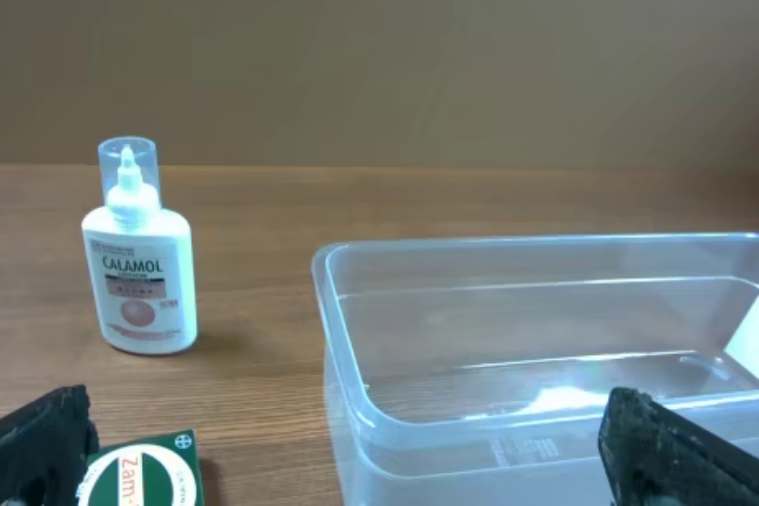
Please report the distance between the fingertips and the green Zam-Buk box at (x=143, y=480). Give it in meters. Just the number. 0.188
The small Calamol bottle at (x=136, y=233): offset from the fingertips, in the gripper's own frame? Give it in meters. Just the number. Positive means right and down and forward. -0.118, 0.061, 0.191
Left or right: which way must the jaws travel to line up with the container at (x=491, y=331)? right
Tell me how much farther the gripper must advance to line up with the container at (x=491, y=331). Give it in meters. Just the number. 0.211
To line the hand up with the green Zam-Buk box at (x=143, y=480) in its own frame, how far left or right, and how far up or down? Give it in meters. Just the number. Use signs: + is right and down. -0.092, 0.135
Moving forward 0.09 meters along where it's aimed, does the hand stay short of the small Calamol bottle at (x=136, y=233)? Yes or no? Yes.
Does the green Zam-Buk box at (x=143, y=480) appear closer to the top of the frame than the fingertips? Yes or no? No.
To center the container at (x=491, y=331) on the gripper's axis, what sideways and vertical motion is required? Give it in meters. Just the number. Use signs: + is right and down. 0.093, 0.143
